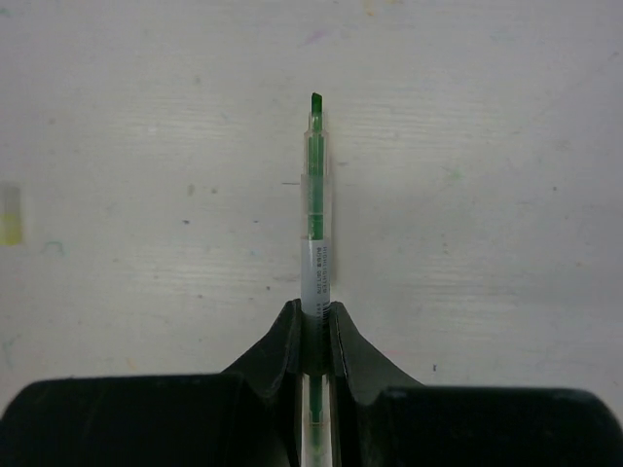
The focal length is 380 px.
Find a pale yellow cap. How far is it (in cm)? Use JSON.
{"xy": [10, 190], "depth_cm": 25.2}
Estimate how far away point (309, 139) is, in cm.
21.9
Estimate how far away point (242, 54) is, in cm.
21.8
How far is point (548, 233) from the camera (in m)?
0.212
